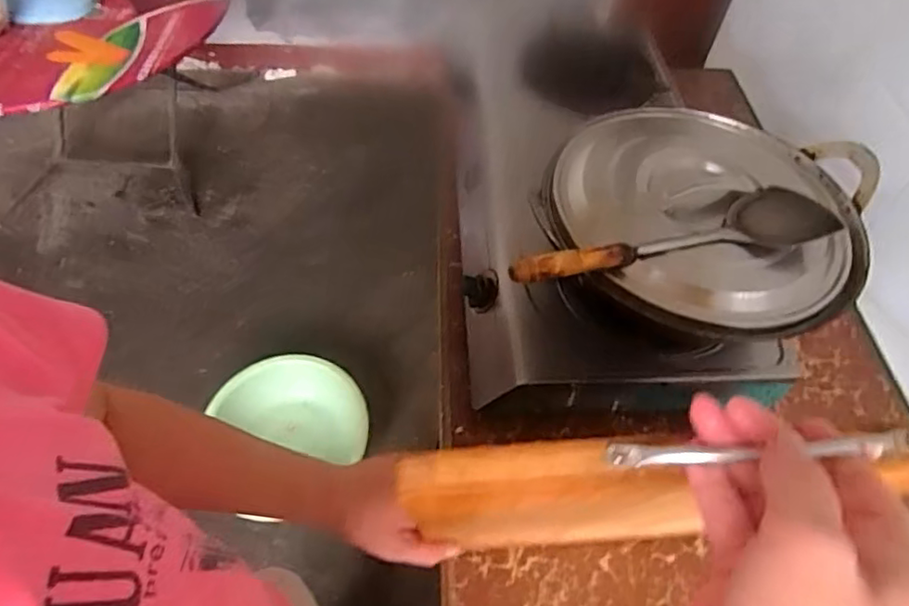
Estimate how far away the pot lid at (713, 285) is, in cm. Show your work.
Endpoints: (551, 228), (862, 228)
Physical span ~ 34.2 cm
Span in pixels = 862 - 551 = 311 px
Focal length ~ 590 px
Distance from the camera = focal length * physical span / span in pixels = 590 * 34.2 / 311 = 64.9 cm
